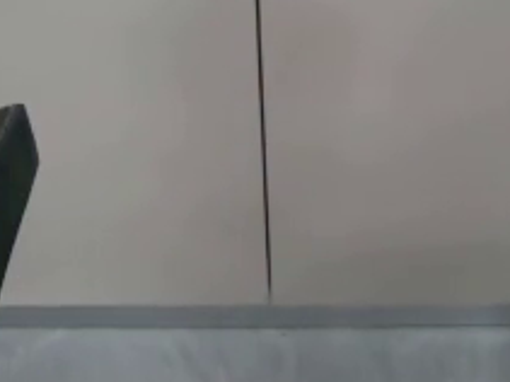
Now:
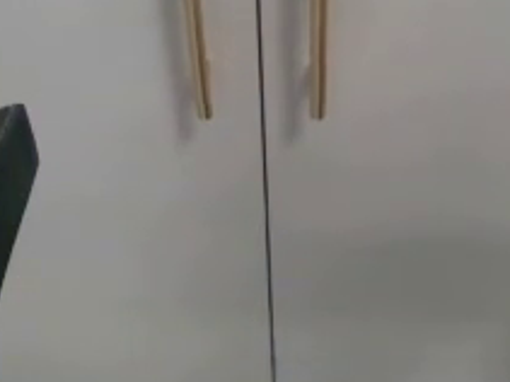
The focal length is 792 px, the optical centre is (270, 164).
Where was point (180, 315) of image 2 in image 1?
[156, 175]
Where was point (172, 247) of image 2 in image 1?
[144, 73]
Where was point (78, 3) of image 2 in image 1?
out of view
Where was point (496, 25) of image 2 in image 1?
out of view
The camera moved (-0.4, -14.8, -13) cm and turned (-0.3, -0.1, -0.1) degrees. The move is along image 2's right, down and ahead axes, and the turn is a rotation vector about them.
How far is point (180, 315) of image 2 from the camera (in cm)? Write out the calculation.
Match in image 1: (156, 175)
Lens distortion: small
With the camera's turn undone = (156, 175) rotated by (0.3, 0.1, 0.1) degrees = (157, 171)
Shift in y = 171 - 315 = -144 px
Pixels from centre = 171 - 164 = 7 px
Depth = (focal length · move down - pixels from centre · move ahead) / shift = (792 · (-14.8) - 7 · (-13)) / (-144) = (-11721.6 - (-91)) / (-144) = -11630.6 / (-144) = 80.8 cm
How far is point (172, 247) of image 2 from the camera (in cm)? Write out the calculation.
Match in image 1: (144, 73)
Lens distortion: small
With the camera's turn undone = (144, 73) rotated by (0.3, 0.1, 0.1) degrees = (146, 69)
Shift in y = 69 - 247 = -178 px
Pixels from centre = 69 - 164 = -95 px
Depth = (focal length · move down - pixels from centre · move ahead) / shift = (792 · (-14.8) - (-95) · (-13)) / (-178) = (-11721.6 - 1235) / (-178) = -12956.6 / (-178) = 72.8 cm
